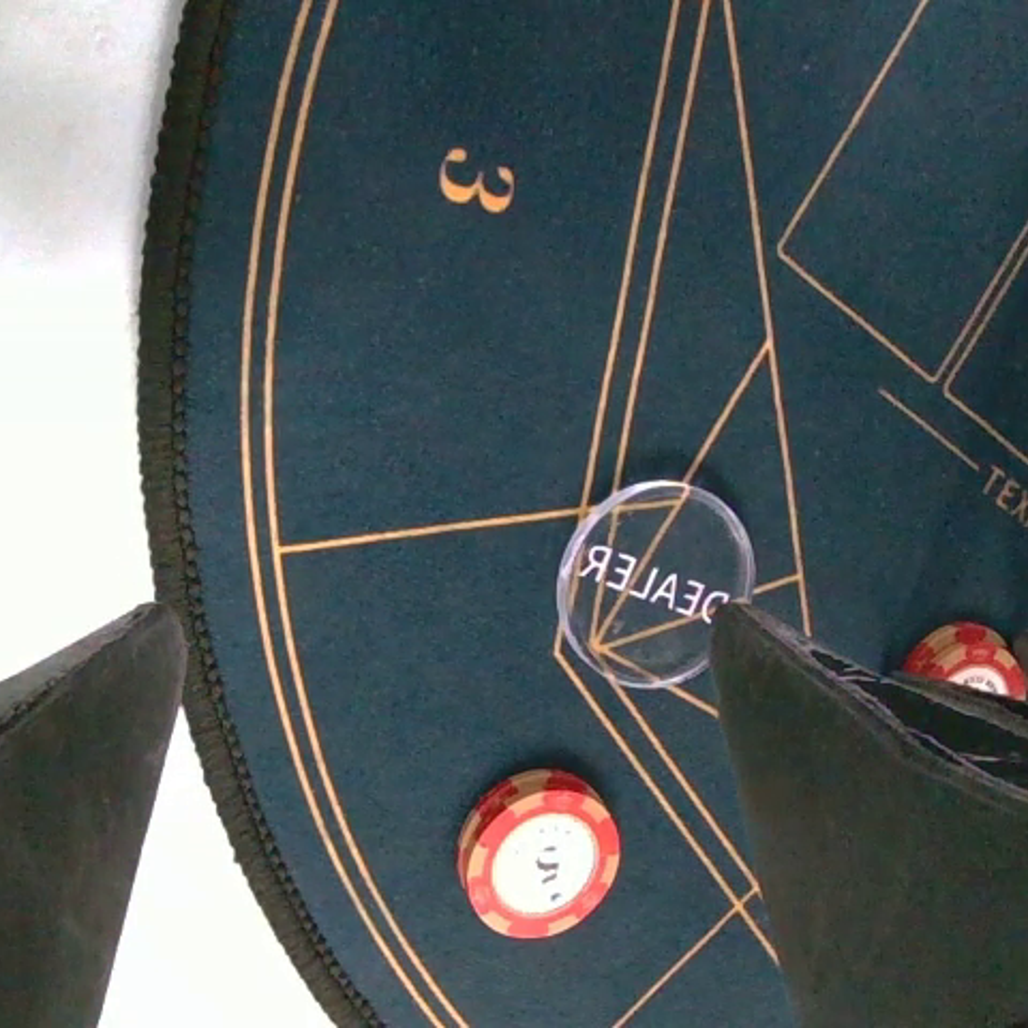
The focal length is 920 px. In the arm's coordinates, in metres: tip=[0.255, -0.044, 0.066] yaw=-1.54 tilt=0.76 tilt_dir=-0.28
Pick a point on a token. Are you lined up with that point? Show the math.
Token: at (536, 840)
Where the gripper would land if lowered vertically: (367, 555)
Error right in the image: about 0.040 m
Error up in the image: about -0.071 m
Image right, in the arm's axes = (cos(yaw), sin(yaw)) = (cos(-1.54), sin(-1.54)) = (0.031, -1.000)
Image up, in the arm's axes = (-sin(yaw), cos(yaw)) = (1.000, 0.031)
Move = error right * image right + error up * image up = 0.040 * (0.031, -1.000) + (-0.071) * (1.000, 0.031) = (-0.070, -0.042) m
Target = tip + move = (0.255, -0.044) + (-0.070, -0.042) = (0.185, -0.086) m
Length of the move = sqrt((-0.070)^2 + (-0.042)^2) = 0.082 m
Lined up (within 0.02 m)? 0.082 >= 0.02, so no
